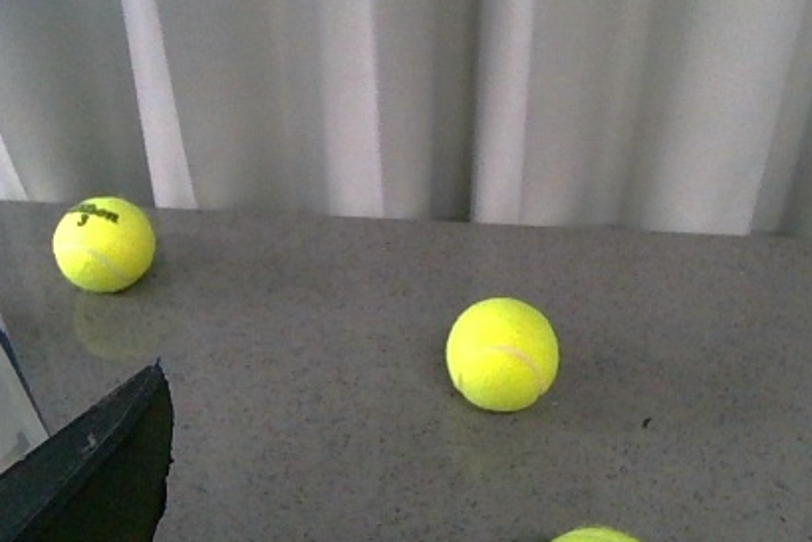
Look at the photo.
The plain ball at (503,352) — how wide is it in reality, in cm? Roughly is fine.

About 7 cm

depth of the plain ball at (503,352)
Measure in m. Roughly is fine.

About 0.45 m

